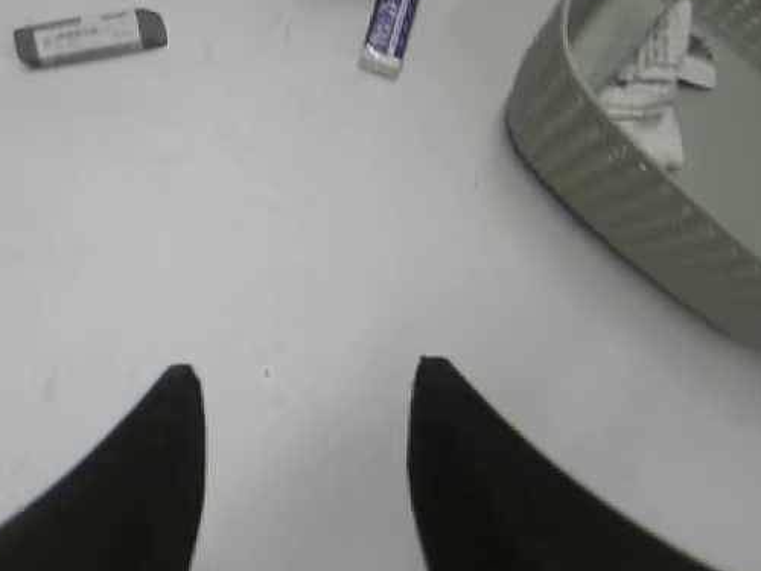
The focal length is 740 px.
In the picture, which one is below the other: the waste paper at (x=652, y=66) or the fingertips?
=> In the picture, the fingertips are below the waste paper at (x=652, y=66).
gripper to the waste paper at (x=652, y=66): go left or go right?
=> For the waste paper at (x=652, y=66), it's right.
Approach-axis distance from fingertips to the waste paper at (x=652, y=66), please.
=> 0.250 m ahead.
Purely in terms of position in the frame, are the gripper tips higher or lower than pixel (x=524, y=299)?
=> In the frame, the gripper tips appear lower than pixel (x=524, y=299).
